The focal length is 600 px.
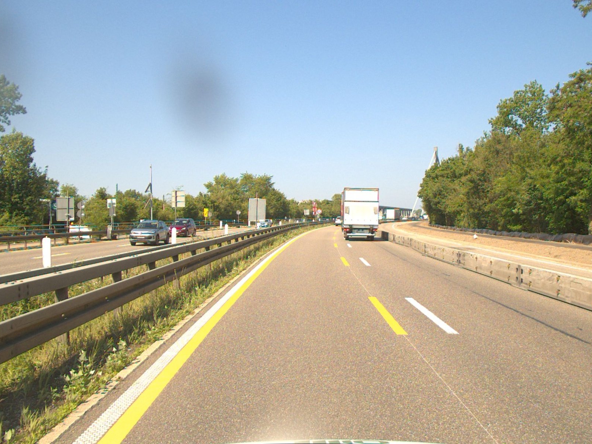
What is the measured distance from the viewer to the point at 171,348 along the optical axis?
6946 mm

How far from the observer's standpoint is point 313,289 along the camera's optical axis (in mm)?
12767

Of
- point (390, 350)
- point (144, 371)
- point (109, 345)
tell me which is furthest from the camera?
point (390, 350)

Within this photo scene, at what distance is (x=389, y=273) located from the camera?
16444mm

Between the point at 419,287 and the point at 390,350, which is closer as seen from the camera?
the point at 390,350

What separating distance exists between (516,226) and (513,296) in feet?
124

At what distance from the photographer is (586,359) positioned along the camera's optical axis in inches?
260

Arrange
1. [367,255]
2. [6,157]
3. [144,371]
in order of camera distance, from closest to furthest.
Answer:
[144,371] → [367,255] → [6,157]

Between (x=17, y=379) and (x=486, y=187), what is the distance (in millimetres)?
51235

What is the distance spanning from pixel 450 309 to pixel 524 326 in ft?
5.69

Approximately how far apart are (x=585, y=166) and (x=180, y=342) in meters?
30.1

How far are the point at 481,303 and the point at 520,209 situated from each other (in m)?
38.2

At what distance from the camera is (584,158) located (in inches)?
1302

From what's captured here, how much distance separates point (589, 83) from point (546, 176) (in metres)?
6.19

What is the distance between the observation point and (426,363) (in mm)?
6359

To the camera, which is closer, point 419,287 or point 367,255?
point 419,287

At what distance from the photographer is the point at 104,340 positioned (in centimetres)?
682

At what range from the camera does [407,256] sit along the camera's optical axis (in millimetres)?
23976

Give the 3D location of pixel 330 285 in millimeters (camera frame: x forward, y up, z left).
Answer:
(13583, -1379, -779)

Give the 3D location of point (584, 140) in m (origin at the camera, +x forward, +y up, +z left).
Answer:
(33.94, 4.45, -16.55)

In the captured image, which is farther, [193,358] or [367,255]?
[367,255]

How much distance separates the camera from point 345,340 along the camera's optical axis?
7501 millimetres

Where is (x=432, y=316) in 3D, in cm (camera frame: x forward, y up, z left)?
(938, -141, -215)
